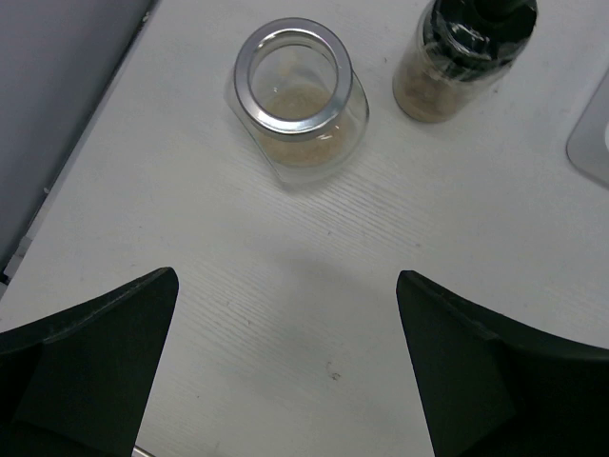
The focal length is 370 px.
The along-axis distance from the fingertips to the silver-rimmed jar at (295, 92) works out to 123 millimeters.
